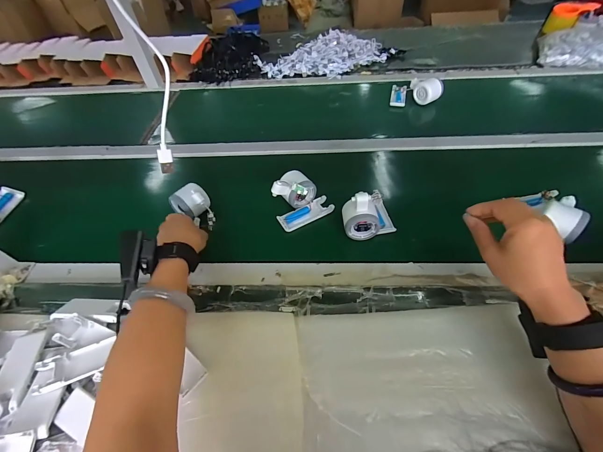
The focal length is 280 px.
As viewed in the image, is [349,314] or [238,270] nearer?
[349,314]

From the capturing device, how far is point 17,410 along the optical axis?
0.324 m

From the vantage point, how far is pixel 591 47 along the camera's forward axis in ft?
2.608

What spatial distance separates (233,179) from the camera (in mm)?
625

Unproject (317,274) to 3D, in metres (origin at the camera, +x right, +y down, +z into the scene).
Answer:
(0.025, 0.078, 0.451)

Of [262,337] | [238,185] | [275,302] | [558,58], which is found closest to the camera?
[262,337]

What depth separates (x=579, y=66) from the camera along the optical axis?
0.816 meters

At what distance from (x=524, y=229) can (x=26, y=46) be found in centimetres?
164.2

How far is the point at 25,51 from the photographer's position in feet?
3.488

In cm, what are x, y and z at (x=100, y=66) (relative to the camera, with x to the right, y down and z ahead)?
(-68.0, -54.1, 95.6)

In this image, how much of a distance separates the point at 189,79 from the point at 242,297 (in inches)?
32.75

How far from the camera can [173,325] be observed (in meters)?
0.297

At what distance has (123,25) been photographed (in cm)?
78.0

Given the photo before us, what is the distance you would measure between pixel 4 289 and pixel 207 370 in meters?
0.383

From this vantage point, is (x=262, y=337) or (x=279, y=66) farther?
(x=279, y=66)

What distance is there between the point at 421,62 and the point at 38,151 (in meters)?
1.115

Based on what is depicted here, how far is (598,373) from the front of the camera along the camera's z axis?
10.17 inches

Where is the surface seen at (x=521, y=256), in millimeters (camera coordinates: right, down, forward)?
(229, 32, 293)

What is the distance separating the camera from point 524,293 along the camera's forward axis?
0.298m

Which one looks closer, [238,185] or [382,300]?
[382,300]

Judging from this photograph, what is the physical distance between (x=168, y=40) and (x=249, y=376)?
114.9 centimetres

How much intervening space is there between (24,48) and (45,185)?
33.58 inches

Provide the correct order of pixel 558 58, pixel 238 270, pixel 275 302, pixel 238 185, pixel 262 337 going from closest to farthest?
pixel 262 337 → pixel 275 302 → pixel 238 270 → pixel 238 185 → pixel 558 58
